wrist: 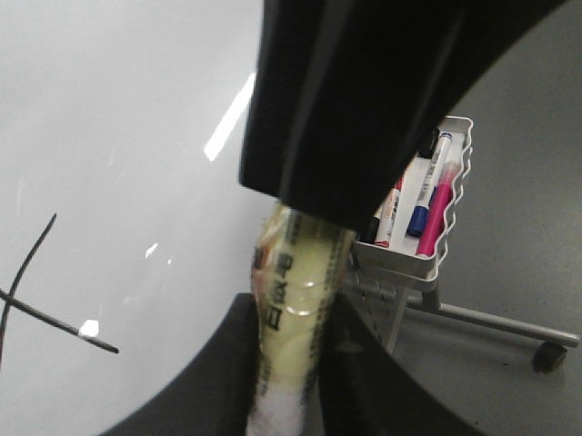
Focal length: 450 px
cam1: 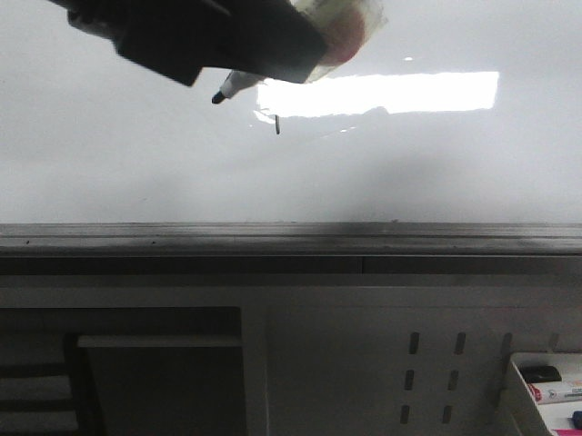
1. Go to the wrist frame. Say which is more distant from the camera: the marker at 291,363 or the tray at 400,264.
tray
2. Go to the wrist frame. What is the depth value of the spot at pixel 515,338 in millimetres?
1032
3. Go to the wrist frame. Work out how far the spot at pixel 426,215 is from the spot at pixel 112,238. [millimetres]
324
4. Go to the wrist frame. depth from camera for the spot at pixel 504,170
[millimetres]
1284
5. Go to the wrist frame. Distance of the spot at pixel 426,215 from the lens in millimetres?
453
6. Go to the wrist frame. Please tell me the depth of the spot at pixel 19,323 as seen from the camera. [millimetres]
192
